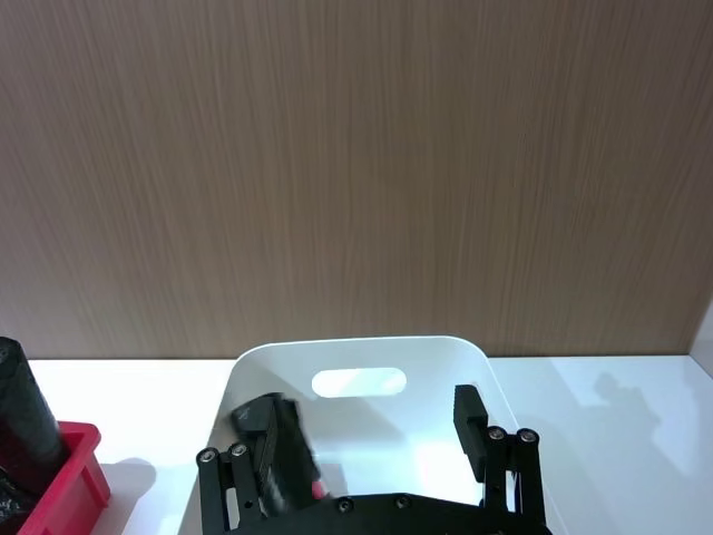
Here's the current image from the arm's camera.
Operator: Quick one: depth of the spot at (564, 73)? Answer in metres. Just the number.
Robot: 0.352
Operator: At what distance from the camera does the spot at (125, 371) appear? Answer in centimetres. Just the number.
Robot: 51.0
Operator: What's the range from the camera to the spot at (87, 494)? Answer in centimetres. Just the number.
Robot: 33.8
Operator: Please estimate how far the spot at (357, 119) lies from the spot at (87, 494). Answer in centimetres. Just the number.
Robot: 37.1
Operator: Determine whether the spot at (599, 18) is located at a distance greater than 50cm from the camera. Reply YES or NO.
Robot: NO
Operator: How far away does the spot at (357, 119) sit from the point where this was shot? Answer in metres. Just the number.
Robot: 0.377
